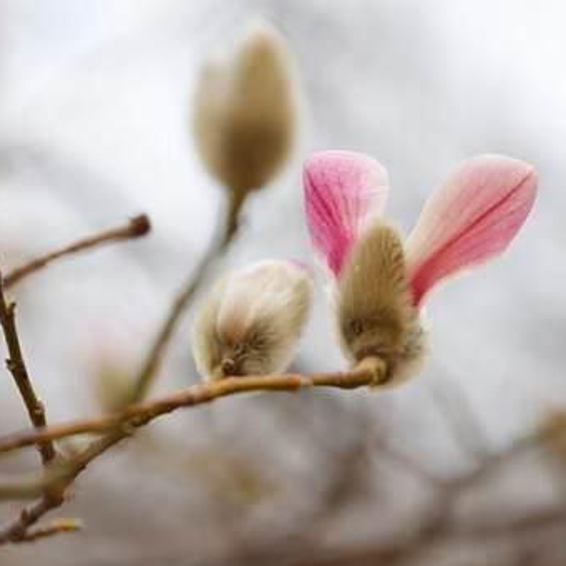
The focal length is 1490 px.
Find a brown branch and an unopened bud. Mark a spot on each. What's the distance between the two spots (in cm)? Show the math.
Brown branch: at (140, 419), depth ≈ 21.6 cm
Unopened bud: at (246, 113), depth ≈ 29.5 cm
Difference in the image plane ≈ 5.6 cm
Depth difference = 29.5 - 21.6 = 7.9 cm
Straight-line distance = √(difference in the image plane² + depth difference²) = √(5.6² + 7.9²) = 9.7 cm
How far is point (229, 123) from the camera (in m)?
0.30
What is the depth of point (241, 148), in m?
0.30
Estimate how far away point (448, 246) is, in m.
0.24
